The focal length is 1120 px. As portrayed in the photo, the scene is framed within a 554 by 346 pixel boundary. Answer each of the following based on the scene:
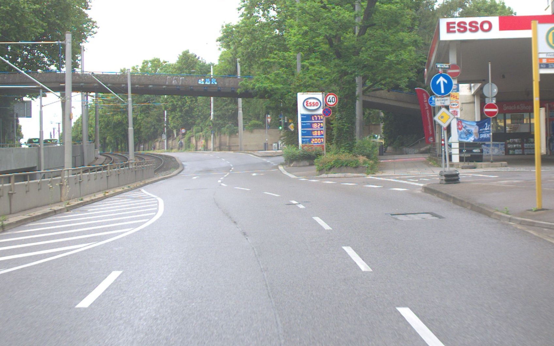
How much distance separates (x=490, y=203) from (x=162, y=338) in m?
14.2

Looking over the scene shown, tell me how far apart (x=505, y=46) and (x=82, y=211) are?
31.4 meters

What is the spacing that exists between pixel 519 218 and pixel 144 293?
377 inches

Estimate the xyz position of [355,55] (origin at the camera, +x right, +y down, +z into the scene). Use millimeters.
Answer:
(3401, -5081, 48599)

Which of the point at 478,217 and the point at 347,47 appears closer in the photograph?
the point at 478,217

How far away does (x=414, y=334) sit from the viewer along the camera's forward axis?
9.22 m

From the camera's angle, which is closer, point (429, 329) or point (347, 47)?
point (429, 329)

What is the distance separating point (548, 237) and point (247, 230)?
203 inches

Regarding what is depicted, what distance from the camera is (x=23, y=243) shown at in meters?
17.4

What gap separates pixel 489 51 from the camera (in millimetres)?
54268

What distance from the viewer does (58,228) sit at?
20.6 metres

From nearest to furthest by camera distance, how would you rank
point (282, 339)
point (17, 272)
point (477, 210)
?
point (282, 339)
point (17, 272)
point (477, 210)

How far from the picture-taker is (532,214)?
1959cm

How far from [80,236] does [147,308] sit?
28.5ft

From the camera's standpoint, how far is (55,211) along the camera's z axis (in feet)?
83.2

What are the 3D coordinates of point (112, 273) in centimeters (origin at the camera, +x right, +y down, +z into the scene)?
(-196, 119, 1335)

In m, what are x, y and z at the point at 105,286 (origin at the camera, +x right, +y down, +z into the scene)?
(-1.86, 1.22, 12.14)

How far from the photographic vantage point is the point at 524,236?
17.4m

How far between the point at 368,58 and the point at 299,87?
28.1m

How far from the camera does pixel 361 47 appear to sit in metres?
49.5

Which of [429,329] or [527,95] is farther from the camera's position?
[527,95]

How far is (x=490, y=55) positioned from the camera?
56.2m

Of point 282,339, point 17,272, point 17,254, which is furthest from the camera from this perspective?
point 17,254
